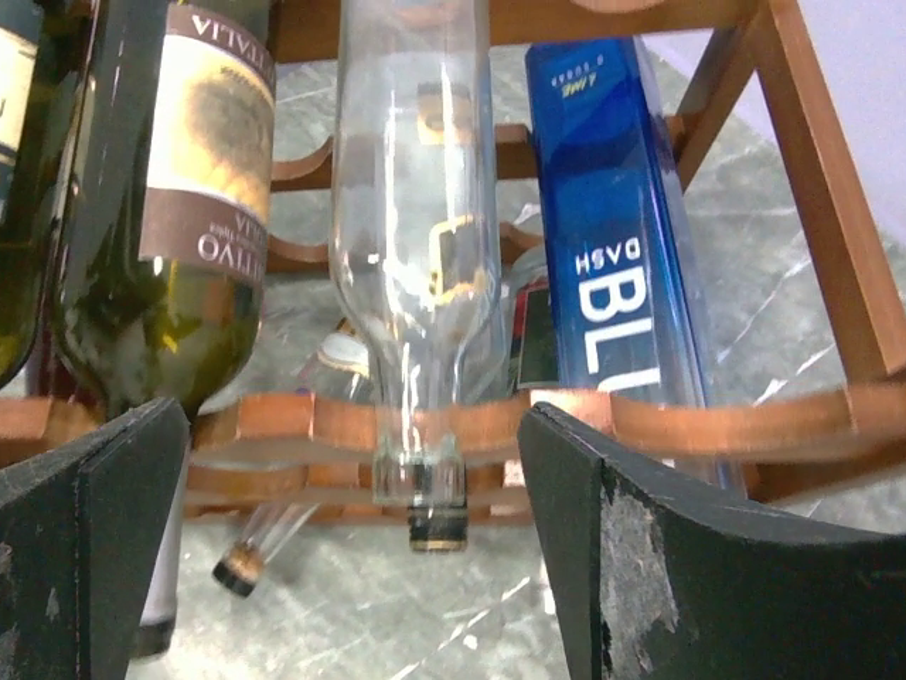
What forward distance along the gripper's axis separates the fingertips from the rack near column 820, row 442? Use cm. Return JSON.
=> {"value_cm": 1.8}
lateral delta fingertips to the rack
Use cm. Return JSON. Count right as positive.
=> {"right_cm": 14.8}
How far across, left or right, is the wine bottle near column 166, row 211 from the jaws? Use cm. Return JSON. Use signs: + is right.
=> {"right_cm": -6.2}
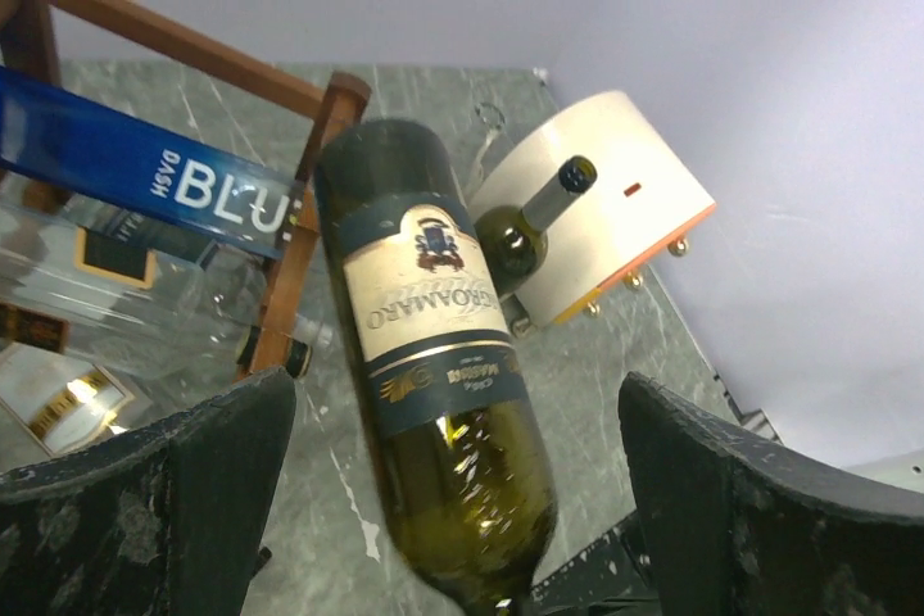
What forward distance along the gripper's axis separates the fingertips from the rack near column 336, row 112? Use cm. Return JSON.
=> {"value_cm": 26.1}
lateral delta fingertips to the blue label near column 16, row 122
Use cm. Return JSON. Use signs: + is right.
=> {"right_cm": -28.0}
How far across, left or right, is the rack from the jaws? Use cm. Return JSON. Use signs: + is right.
=> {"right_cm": -9.2}
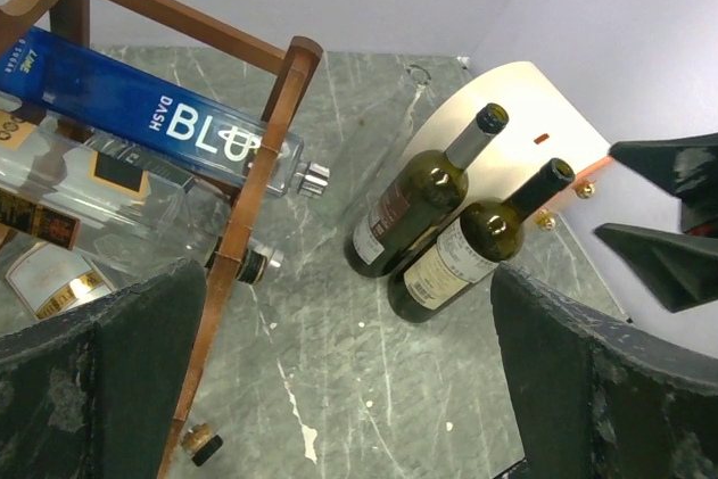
What forward distance along the gripper's axis separates the fingertips from the label near column 450, row 267? Use cm. Return JSON.
=> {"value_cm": 21.2}
lateral delta fingertips to the wine bottle near column 479, row 240
Use cm. Return JSON. Use signs: + is right.
=> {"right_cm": 12.1}
How far across, left or right, is the label near column 450, row 267 from the jaws? Use cm. Return JSON. Count right as positive.
=> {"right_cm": 9.6}
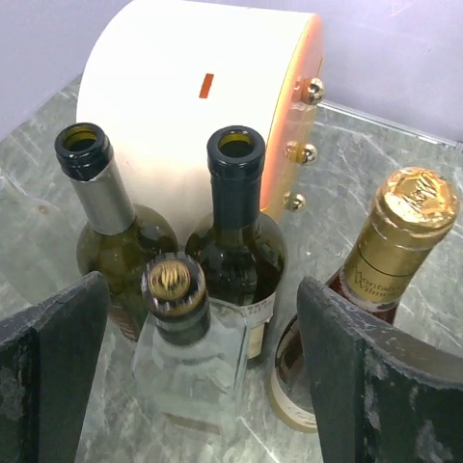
What forward distance along the gripper's axis separates the fingertips from the bottle near column 235, row 243? Use cm. Return JSON.
=> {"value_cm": 7.8}
lateral delta fingertips to the bottle near column 235, row 243
Use cm. Return JSON. Count right as positive.
=> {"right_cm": 1.6}
How far across, left or right, is the gold cap near column 414, row 207 from the jaws? Use cm. Return JSON. Use signs: + is right.
=> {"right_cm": 7.4}
